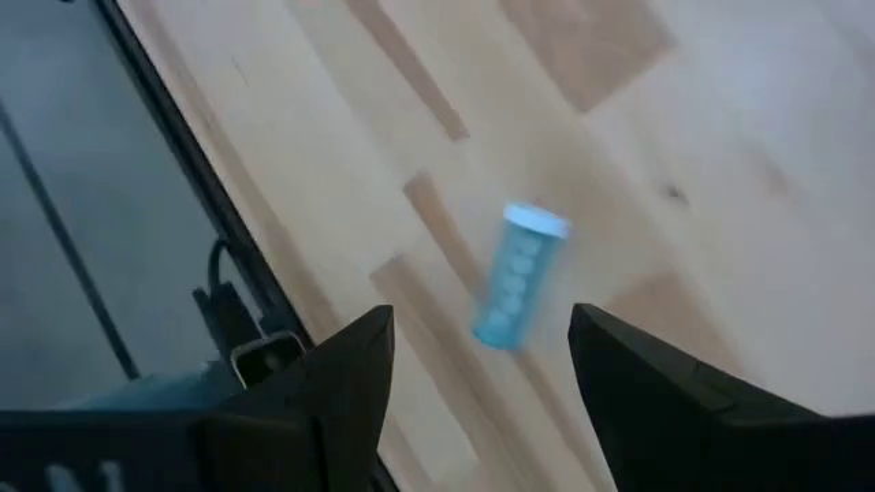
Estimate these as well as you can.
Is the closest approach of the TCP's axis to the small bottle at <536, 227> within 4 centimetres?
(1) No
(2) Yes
(2)
